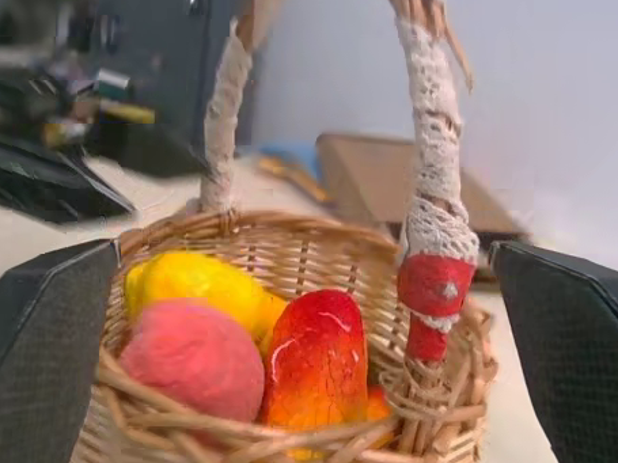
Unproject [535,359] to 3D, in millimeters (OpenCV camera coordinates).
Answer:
(36, 20, 88)

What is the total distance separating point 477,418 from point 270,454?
3.32 inches

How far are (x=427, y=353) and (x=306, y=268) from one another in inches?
7.29

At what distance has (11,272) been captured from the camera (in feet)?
0.230

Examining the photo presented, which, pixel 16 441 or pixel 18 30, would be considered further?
pixel 18 30

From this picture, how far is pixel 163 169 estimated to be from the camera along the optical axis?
0.255 m

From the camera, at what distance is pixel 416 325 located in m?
0.181

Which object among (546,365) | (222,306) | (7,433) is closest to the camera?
(7,433)

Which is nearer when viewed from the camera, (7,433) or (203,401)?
(7,433)

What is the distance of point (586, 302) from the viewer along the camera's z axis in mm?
76

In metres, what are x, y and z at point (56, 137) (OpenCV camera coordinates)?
(-0.108, -0.040, 0.220)

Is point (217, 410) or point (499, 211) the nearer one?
point (217, 410)

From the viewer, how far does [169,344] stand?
206mm

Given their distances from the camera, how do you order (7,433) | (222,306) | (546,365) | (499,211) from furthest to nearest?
(499,211), (222,306), (546,365), (7,433)

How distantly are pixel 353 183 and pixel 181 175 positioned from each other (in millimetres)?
408

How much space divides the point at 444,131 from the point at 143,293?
0.575ft

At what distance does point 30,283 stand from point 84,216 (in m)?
0.130

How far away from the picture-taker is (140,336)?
21.0 cm

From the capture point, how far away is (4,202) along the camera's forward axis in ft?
0.643

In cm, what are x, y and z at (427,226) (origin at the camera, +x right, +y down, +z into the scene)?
(3.7, -0.2, 17.5)

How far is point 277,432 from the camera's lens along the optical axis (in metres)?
0.178

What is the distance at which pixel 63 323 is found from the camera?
0.072m
